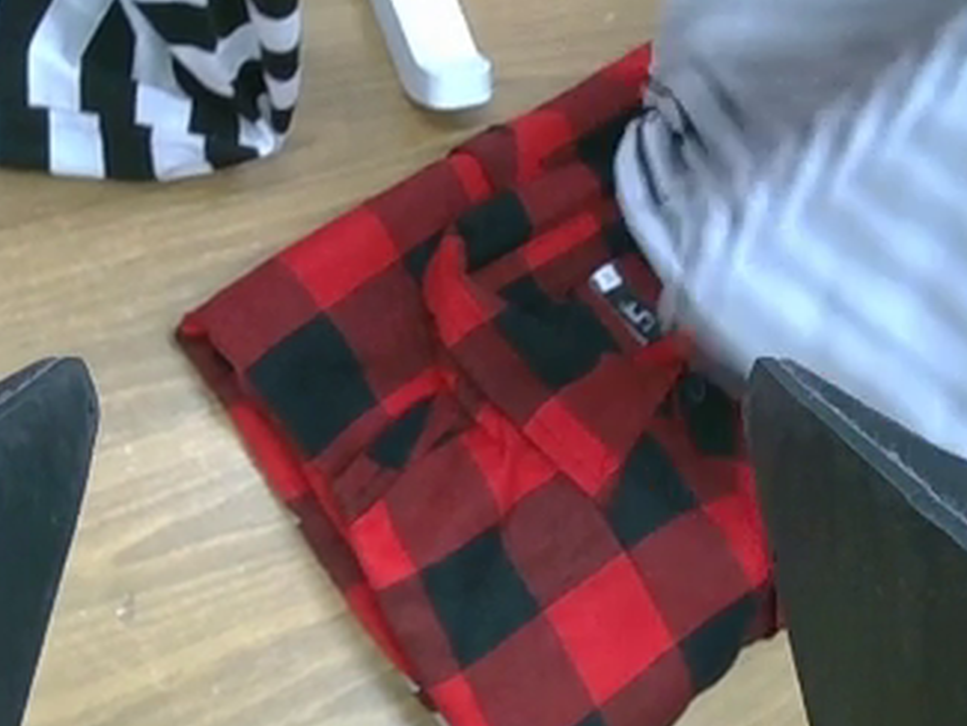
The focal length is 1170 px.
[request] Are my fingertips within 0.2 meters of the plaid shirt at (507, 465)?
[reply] Nope.
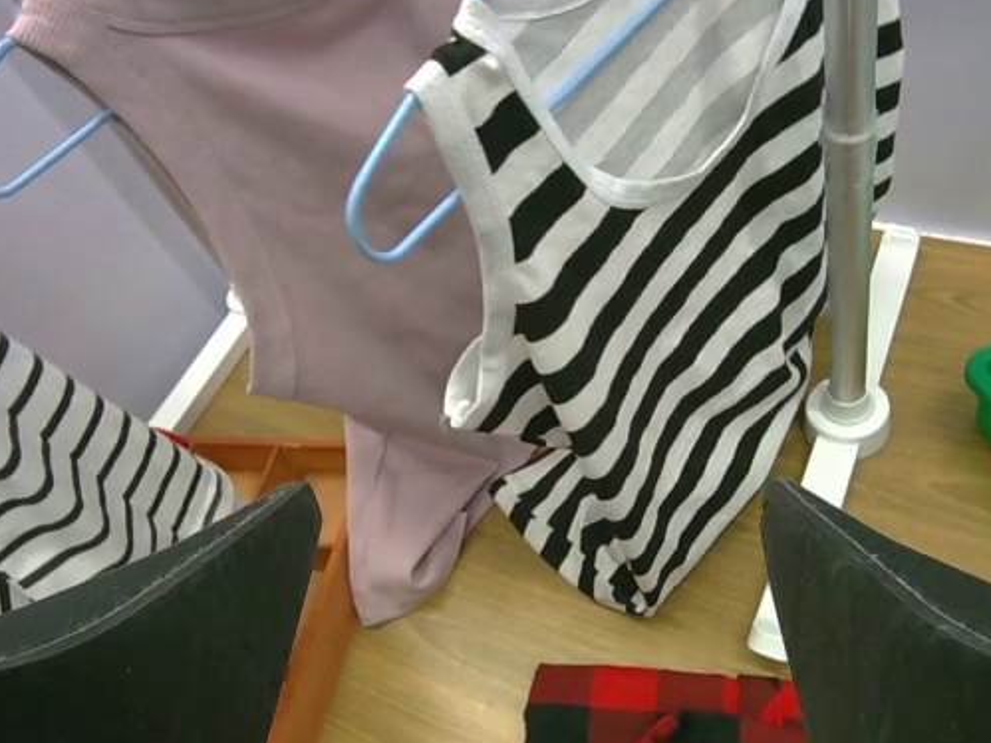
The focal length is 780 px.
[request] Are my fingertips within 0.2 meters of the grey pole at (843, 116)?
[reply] Nope.
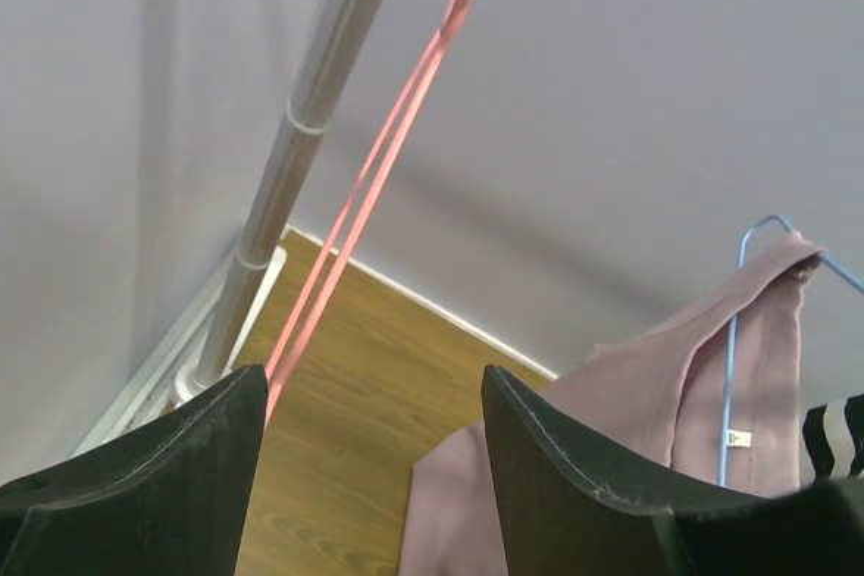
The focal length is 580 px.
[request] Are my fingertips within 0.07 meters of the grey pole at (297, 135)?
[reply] Nope.
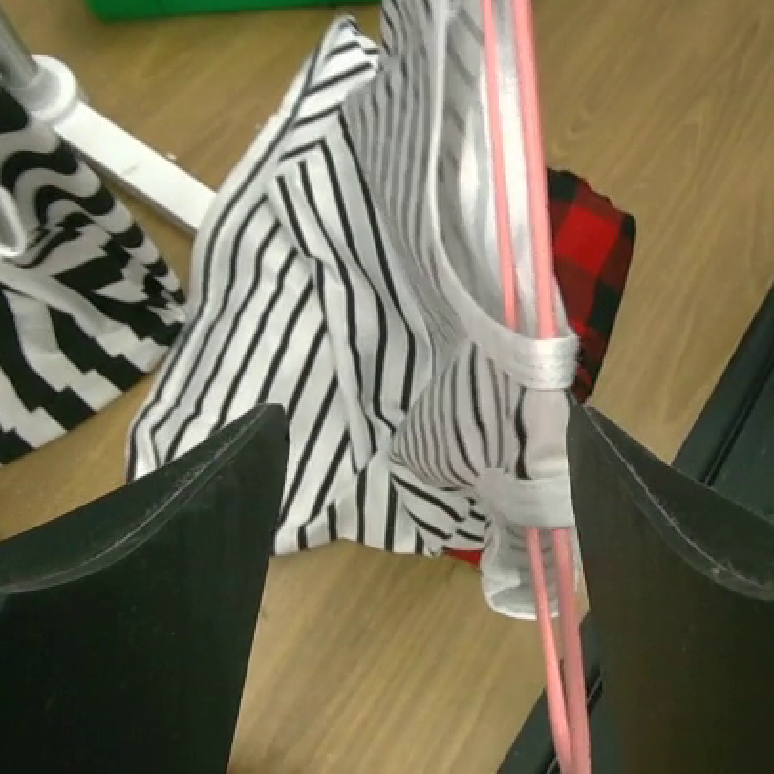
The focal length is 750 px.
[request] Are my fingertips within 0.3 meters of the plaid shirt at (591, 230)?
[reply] Nope.
